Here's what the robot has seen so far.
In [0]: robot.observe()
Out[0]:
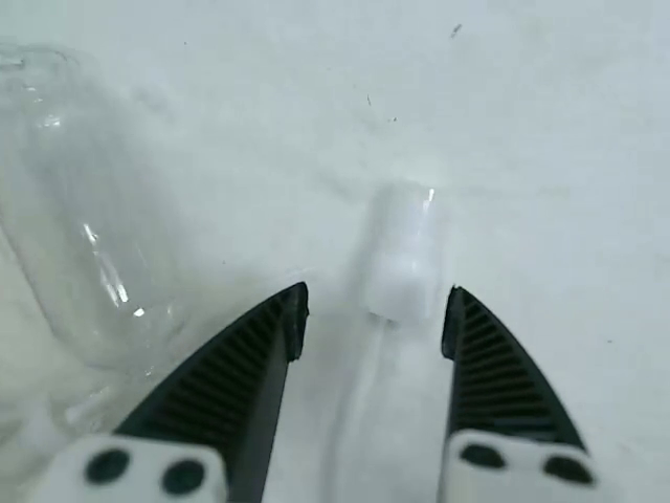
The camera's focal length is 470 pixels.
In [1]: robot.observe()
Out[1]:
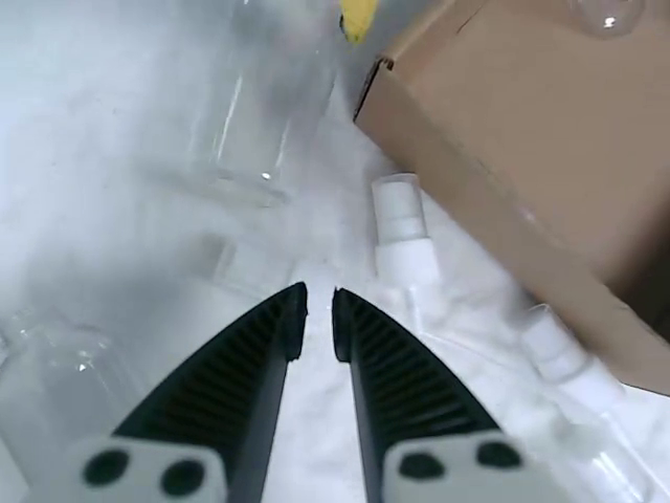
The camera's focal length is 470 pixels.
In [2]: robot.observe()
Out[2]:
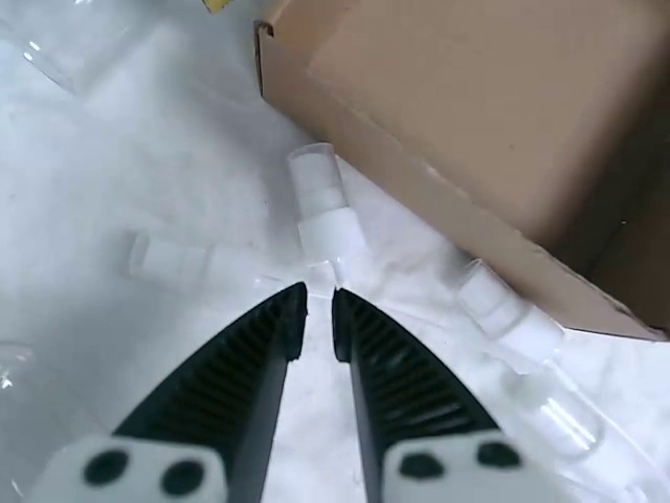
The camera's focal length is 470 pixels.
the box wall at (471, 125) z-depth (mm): 213
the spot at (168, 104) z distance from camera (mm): 190
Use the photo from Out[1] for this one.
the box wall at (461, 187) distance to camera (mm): 173
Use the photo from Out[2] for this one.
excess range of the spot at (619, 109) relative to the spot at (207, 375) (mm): 126
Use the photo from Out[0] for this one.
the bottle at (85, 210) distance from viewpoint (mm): 174
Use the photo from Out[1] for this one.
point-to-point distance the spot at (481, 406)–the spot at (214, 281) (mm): 123
